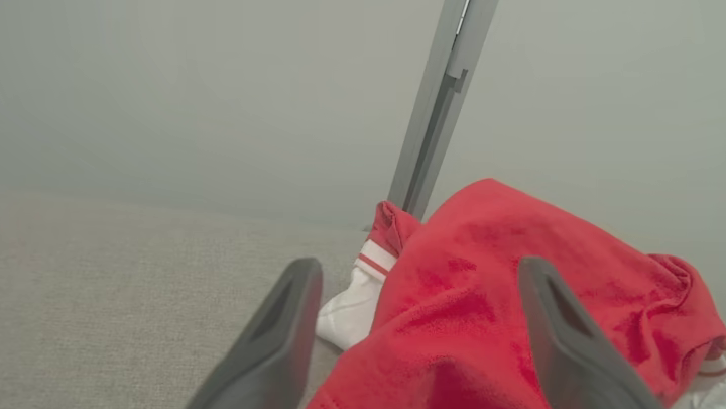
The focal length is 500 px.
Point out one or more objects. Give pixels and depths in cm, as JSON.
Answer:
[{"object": "garment", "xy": [479, 355], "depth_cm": 20.7}]

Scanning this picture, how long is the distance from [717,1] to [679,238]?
1.391 feet

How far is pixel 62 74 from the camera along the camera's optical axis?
2.001 ft

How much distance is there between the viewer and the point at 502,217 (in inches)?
9.97

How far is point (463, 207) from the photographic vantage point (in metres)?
0.261

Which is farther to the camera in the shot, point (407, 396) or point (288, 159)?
point (288, 159)

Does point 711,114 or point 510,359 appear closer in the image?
point 510,359

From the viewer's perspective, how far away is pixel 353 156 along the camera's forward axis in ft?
2.338

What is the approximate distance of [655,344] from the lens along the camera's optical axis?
247mm

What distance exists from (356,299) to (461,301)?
0.295 ft

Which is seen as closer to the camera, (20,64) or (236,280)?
(236,280)

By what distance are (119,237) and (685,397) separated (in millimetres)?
376

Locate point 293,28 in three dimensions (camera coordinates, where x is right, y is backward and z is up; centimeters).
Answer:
(-8.3, -62.4, 21.4)

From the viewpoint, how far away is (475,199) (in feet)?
0.885

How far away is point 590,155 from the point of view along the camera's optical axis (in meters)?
0.772

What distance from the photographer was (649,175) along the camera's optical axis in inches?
31.61

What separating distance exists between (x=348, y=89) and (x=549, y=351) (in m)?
0.618

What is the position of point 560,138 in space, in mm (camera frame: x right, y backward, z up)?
(309, -754, 102)
